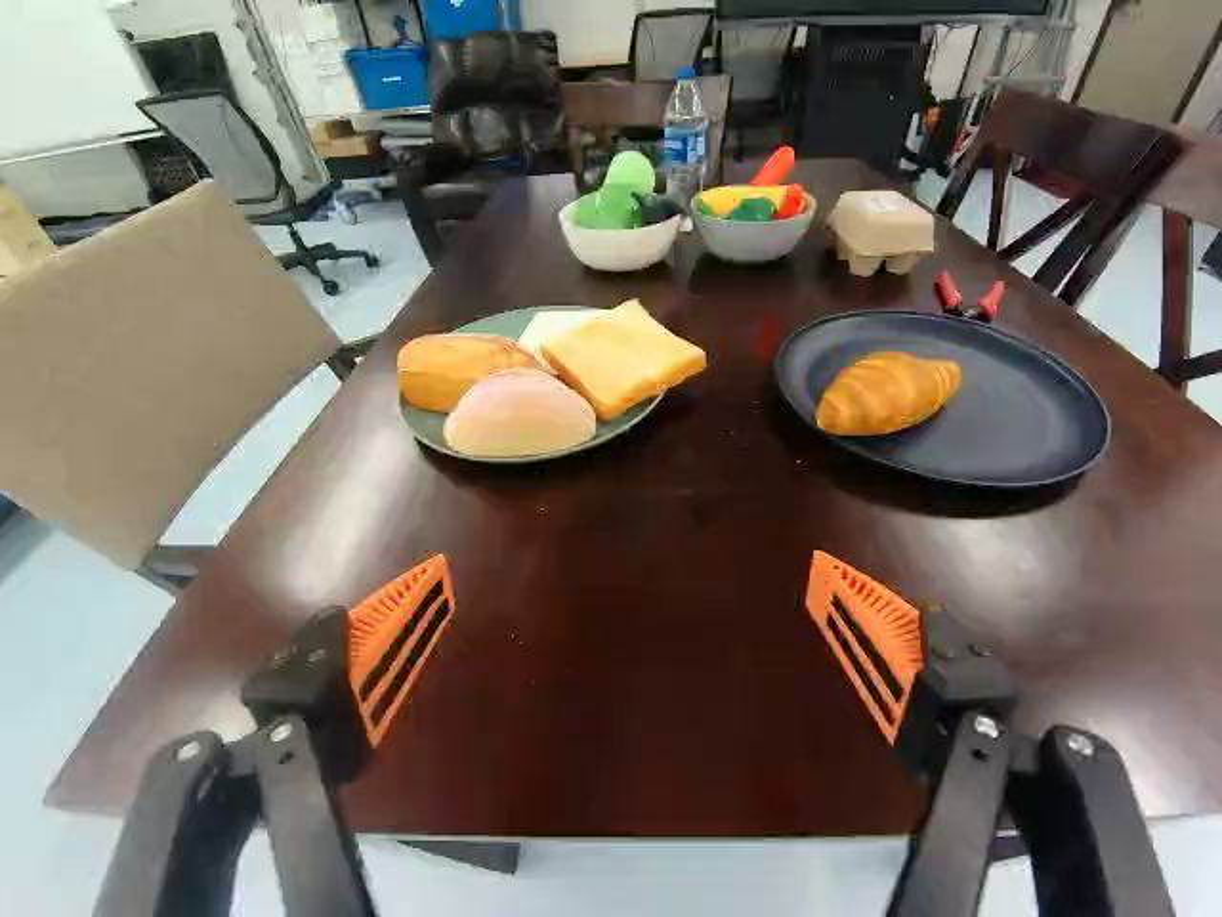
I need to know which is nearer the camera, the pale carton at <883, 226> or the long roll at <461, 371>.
long roll
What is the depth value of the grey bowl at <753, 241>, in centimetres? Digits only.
57.9
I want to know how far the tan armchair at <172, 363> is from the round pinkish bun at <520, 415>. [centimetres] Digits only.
50.3
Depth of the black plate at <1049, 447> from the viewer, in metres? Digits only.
0.340
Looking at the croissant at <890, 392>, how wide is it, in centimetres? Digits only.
6.7
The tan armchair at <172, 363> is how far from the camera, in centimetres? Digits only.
52.2
